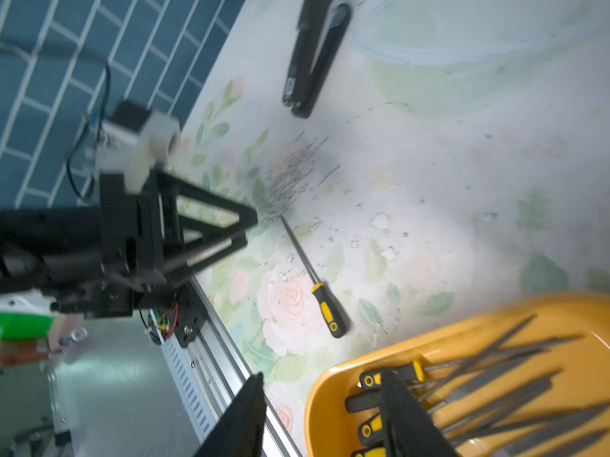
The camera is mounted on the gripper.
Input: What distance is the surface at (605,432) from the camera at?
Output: 161 mm.
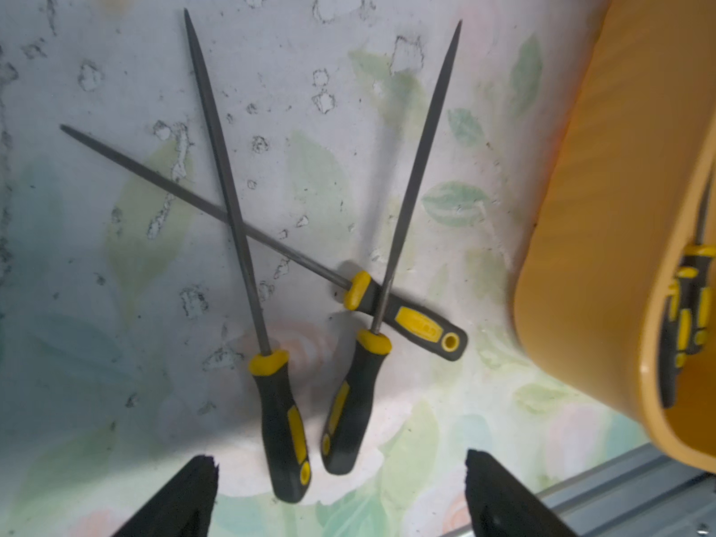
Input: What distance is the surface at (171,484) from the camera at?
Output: 71 mm.
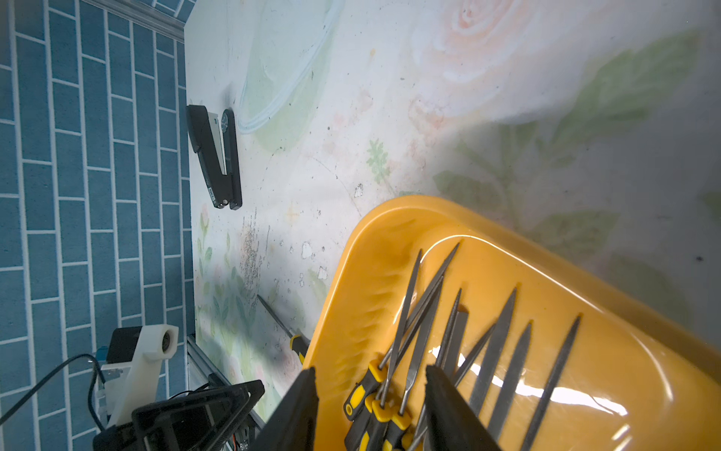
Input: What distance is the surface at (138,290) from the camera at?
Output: 591 mm.
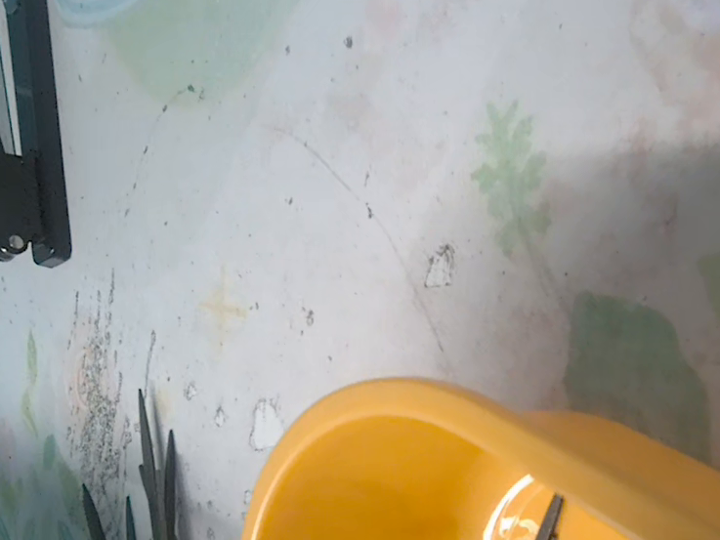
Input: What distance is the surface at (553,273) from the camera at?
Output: 159 mm.
